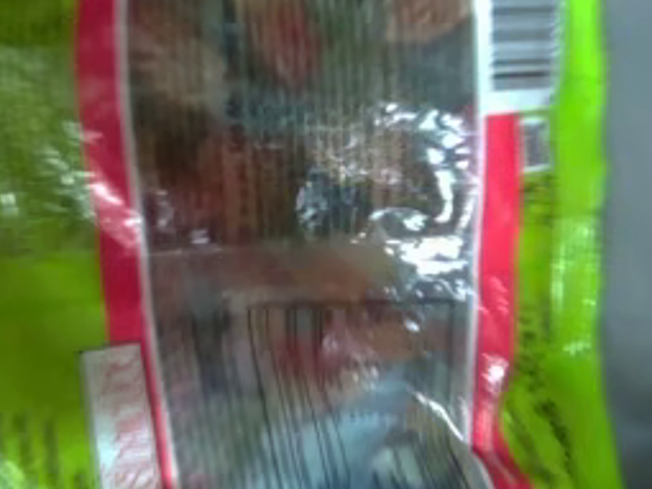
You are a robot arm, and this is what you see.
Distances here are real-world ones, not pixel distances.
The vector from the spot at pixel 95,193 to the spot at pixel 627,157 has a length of 11.8cm.
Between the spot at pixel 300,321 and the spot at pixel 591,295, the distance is 6.7cm.
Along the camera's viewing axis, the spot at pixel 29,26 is 16.8cm out.
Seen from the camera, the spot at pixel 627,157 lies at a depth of 19.8cm.
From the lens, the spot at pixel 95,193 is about 16.8cm away.
